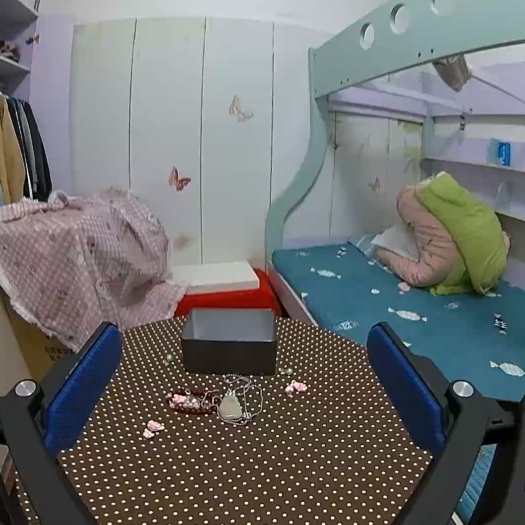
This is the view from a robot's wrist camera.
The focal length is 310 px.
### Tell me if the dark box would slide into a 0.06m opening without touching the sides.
Nope

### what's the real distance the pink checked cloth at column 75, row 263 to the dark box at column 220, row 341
Approximately 0.706m

